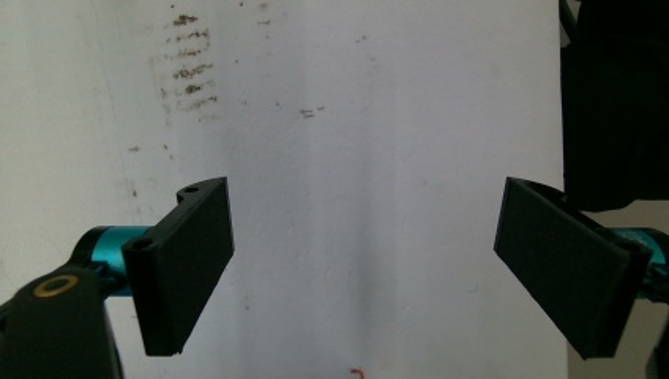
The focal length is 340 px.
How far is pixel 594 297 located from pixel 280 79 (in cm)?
20.5

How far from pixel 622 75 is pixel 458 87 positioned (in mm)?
228

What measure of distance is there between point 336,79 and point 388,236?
0.110 metres

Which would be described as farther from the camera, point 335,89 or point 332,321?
point 332,321

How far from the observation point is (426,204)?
0.229 m

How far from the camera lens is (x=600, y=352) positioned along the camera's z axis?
70mm

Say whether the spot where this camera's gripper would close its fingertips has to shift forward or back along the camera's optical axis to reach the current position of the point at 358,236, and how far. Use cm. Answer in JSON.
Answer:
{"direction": "forward", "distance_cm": 12.2}

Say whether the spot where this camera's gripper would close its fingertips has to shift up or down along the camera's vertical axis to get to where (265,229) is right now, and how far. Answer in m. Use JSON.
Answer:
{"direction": "down", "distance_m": 0.021}

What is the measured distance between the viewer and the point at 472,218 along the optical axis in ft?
0.745

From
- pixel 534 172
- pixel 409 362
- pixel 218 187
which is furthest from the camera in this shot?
pixel 409 362

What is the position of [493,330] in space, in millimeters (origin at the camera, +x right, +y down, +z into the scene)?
(109, 97, 235)

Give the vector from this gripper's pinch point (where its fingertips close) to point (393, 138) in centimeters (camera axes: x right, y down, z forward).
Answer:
(2.9, -4.1, 11.2)

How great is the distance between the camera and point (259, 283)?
24.6 cm

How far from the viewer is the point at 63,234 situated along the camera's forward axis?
0.839 feet

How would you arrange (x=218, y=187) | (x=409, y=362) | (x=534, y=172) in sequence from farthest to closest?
(x=409, y=362) → (x=534, y=172) → (x=218, y=187)

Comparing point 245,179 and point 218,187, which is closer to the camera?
point 218,187

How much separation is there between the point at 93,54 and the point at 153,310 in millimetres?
242

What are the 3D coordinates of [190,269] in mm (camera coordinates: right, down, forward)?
(-34, 19, 80)

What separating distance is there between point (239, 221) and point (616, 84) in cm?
36.9

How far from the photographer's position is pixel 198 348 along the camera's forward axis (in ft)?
0.845

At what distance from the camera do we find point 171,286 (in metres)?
0.072

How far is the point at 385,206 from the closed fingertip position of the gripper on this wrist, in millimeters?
120

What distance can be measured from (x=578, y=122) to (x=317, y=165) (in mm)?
276

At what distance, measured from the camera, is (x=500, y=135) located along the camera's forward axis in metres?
0.219

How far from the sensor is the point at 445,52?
0.215 m

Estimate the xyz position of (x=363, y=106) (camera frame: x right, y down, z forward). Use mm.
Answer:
(19, -54, 224)

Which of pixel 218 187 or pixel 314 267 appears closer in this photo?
pixel 218 187
